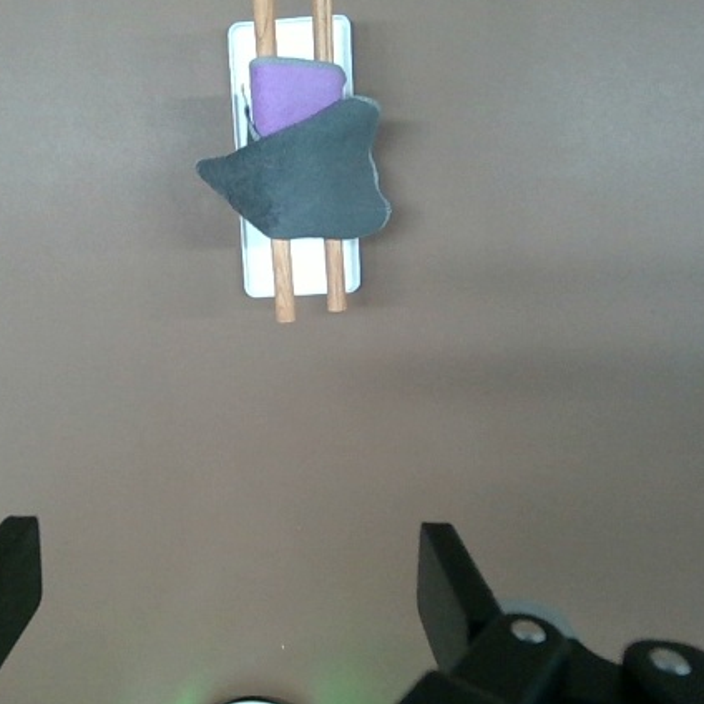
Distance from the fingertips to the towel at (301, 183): 13 inches.
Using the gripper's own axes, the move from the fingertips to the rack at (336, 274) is 2 inches right, 2 inches up and 13 inches forward.
